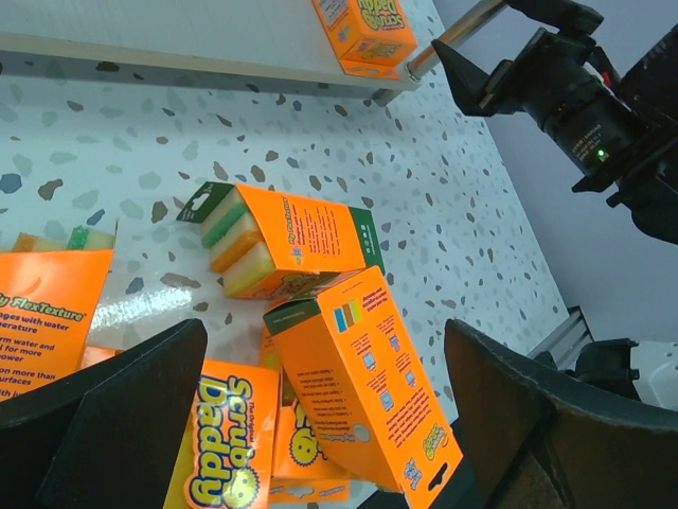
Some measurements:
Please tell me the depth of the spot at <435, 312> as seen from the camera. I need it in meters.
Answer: 0.518 meters.
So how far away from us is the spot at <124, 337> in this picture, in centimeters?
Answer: 28.9 centimeters.
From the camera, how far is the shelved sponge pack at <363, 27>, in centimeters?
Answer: 42.3 centimeters.
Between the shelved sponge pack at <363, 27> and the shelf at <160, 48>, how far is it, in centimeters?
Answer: 21.2 centimeters.
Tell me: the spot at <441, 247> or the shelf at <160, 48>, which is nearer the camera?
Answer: The shelf at <160, 48>.
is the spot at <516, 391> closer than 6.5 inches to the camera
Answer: Yes.
